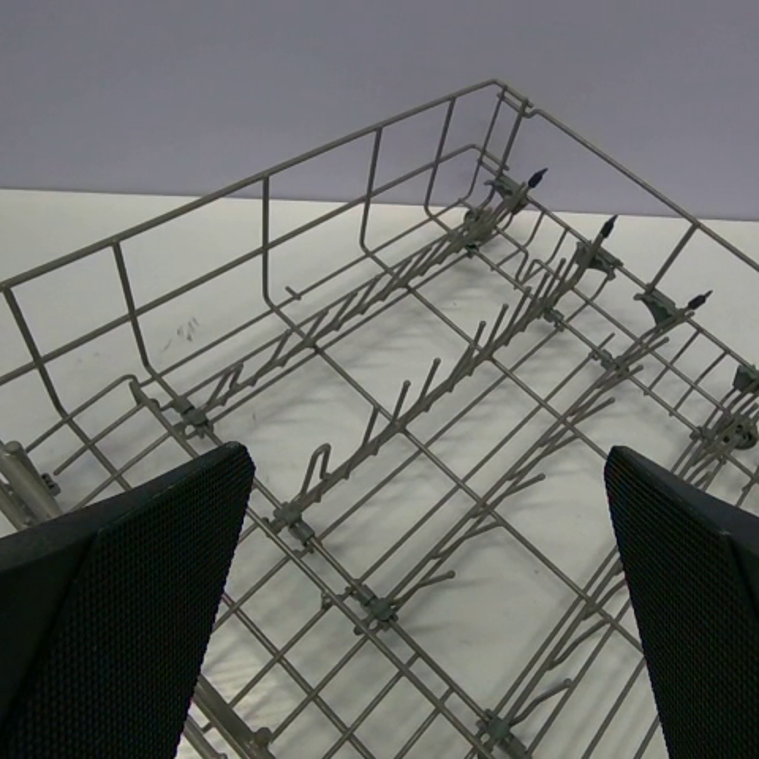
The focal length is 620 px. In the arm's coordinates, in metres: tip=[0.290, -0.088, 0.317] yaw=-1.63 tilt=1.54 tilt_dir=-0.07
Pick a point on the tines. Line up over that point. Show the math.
Tines: pixel (400, 426)
Where the gripper would land: (332, 691)
Gap right in the picture ≈ 0.029 m
Gap up in the picture ≈ 0.189 m
Picture right, in the arm's axes = (cos(yaw), sin(yaw)) = (cos(-1.63), sin(-1.63)) = (-0.059, -0.998)
Picture up, in the arm's axes = (-sin(yaw), cos(yaw)) = (0.998, -0.059)
Move = gap right * picture right + gap up * picture up = 0.029 * (-0.059, -0.998) + 0.189 * (0.998, -0.059) = (0.187, -0.040) m
New position = tip + move = (0.290, -0.088) + (0.187, -0.040) = (0.477, -0.128) m
Distance to move = sqrt(0.187^2 + (-0.040)^2) = 0.191 m
Lined up before the move (within 0.02 m)? 0.191 >= 0.02, so no
